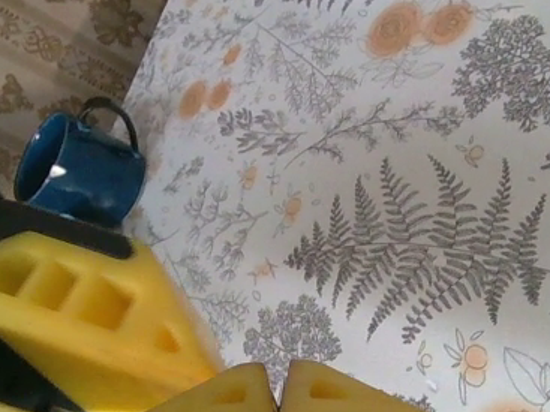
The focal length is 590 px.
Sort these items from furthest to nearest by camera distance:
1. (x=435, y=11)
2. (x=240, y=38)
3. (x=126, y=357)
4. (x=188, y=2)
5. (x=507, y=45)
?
(x=188, y=2), (x=240, y=38), (x=435, y=11), (x=507, y=45), (x=126, y=357)

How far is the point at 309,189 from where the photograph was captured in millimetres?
373

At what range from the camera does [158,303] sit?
0.397 feet

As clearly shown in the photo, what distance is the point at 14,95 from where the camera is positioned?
64.0 centimetres

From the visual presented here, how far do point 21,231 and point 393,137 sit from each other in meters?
0.245

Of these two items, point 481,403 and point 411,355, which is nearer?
point 481,403

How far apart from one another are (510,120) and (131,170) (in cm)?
34.1

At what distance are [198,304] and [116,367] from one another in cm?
29.9

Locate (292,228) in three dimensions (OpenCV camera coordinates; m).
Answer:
(0.011, 0.014, 0.371)

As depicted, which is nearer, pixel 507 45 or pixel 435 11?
pixel 507 45

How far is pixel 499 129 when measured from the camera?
0.290 meters

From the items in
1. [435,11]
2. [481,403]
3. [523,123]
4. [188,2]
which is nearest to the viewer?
[481,403]

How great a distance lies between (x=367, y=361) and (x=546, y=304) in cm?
9.2

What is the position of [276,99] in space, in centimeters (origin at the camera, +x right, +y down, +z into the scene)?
(0.1, -7.9, 43.3)

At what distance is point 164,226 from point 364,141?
203 mm

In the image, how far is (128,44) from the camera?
28.08 inches

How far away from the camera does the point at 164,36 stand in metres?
0.621

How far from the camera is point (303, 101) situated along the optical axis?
40.9 cm

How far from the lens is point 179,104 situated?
0.539 meters

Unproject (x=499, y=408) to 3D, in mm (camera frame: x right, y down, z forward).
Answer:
(92, 83, 245)

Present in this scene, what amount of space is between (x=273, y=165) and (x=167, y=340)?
11.61 inches

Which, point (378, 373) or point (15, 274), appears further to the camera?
point (378, 373)

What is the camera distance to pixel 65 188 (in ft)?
1.578
